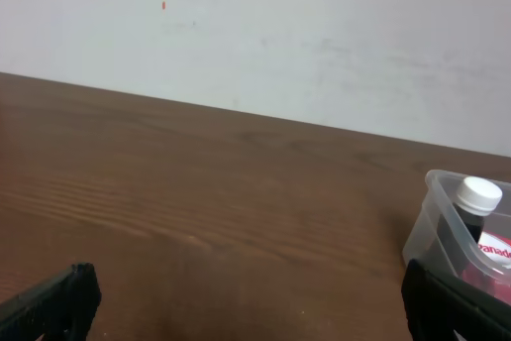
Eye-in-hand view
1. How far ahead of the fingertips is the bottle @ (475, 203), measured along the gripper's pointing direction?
Around 15.0 cm forward.
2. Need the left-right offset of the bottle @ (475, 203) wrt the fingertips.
From here, 19.1 cm to the right.
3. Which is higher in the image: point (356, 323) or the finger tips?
The finger tips are higher in the image.
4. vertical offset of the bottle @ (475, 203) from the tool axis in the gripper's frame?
It's 7.3 cm down.
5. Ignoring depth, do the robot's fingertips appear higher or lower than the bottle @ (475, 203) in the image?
In the image, the robot's fingertips appear lower than the bottle @ (475, 203).
